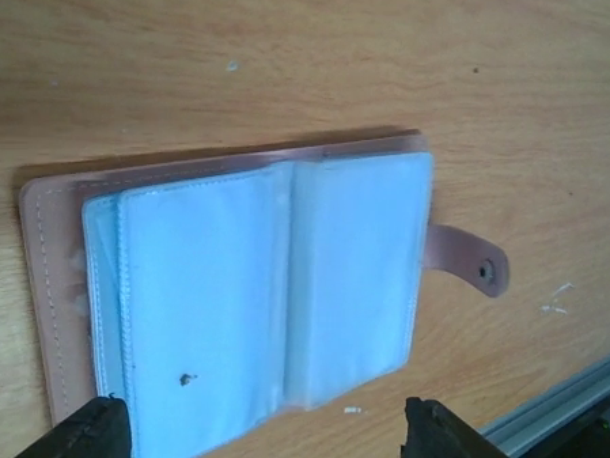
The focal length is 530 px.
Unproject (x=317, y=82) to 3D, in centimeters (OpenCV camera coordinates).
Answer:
(0.4, -4.9, 18.0)

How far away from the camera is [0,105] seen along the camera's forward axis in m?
0.12

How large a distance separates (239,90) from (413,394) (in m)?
0.19

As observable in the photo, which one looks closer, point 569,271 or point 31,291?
point 31,291

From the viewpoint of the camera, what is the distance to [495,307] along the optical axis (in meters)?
0.31

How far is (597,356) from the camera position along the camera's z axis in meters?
0.46

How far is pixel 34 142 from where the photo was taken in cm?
12.5

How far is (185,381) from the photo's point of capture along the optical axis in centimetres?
16.1

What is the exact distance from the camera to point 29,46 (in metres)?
0.12

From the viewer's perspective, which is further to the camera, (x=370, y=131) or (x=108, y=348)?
(x=370, y=131)

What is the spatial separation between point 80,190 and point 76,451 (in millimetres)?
77

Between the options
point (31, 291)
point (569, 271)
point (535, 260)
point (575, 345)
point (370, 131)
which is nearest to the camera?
point (31, 291)

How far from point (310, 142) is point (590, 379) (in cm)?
41.0

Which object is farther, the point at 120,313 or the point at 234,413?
the point at 234,413

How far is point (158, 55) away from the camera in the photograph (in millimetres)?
141

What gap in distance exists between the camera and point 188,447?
0.554 ft

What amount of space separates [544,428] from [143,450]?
365 mm

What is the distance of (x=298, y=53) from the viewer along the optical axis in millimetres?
172

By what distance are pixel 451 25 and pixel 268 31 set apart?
0.09 metres

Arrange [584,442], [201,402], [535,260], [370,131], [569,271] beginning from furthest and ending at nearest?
[584,442]
[569,271]
[535,260]
[370,131]
[201,402]

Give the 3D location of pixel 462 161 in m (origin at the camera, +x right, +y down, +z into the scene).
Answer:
(0.072, -0.031, 0.251)

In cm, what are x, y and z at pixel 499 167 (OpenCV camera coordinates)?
(9.6, -3.0, 27.3)

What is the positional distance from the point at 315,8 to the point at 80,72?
0.262 ft
